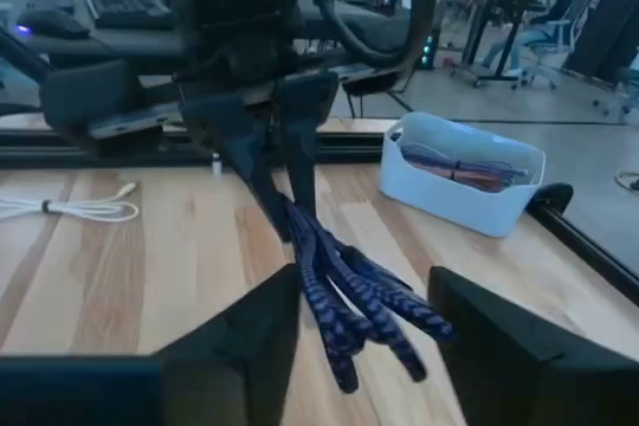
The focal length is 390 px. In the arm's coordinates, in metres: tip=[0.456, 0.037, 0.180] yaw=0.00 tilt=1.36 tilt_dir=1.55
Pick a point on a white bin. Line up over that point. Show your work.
White bin: at (483, 211)
Spot straight below the gripper: below the picture
Error right in the picture ≈ 0.193 m
Error up in the picture ≈ 0.313 m
Picture right, in the arm's axes = (cos(yaw), sin(yaw)) = (cos(0.00), sin(0.00)) = (1.000, 0.000)
Picture up, in the arm's axes = (-sin(yaw), cos(yaw)) = (0.000, 1.000)
Move = error right · picture right + error up · picture up = 0.193 · (1.000, 0.000) + 0.313 · (0.000, 1.000) = (0.193, 0.313) m
Goal = tip + move = (0.456, 0.037) + (0.193, 0.313) = (0.649, 0.350) m
Length of the move = √(0.193² + 0.313²) = 0.368 m
Lined up before the move (within 0.02 m)? 0.368 ≥ 0.02, so no
